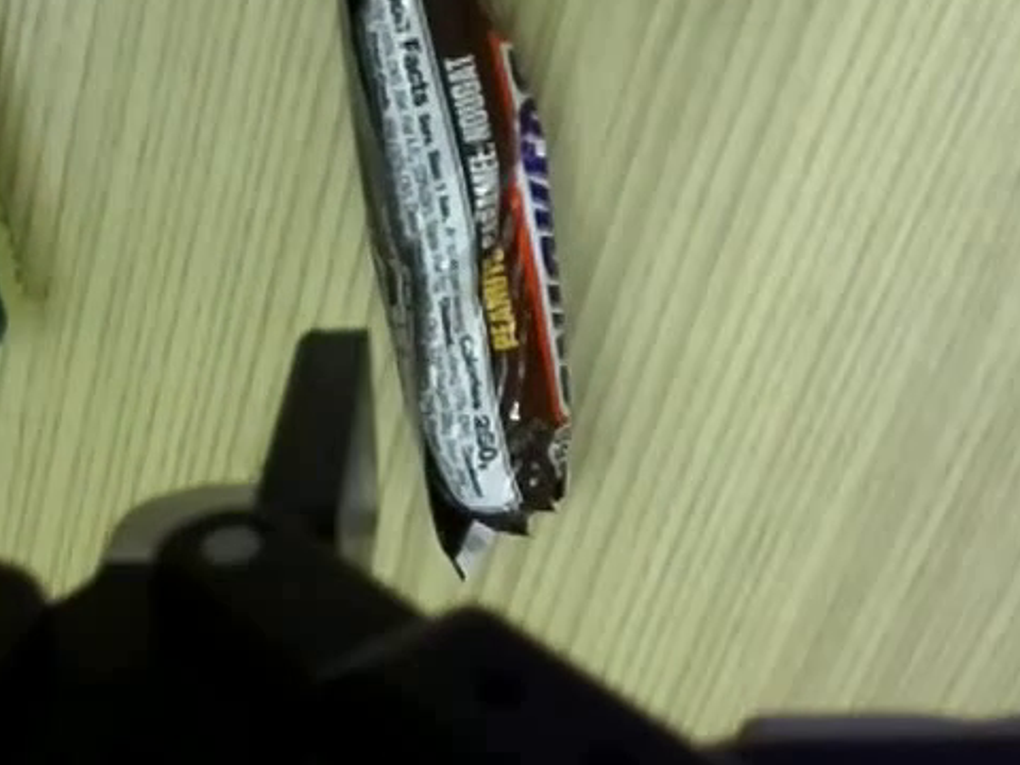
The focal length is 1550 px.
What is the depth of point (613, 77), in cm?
29.4
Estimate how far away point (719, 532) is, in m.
0.323
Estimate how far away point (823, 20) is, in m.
0.287
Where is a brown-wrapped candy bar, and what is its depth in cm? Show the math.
Position in the image: (445, 105)
Edges: (368, 203), (547, 179)
Apparent size = √((547 − 368)² + (203 − 179)²) = 181 px
True size ≈ 3.4 cm
Distance = focal length × true size ÷ apparent size = 1550 × 3.4 ÷ 181 = 29.1 cm
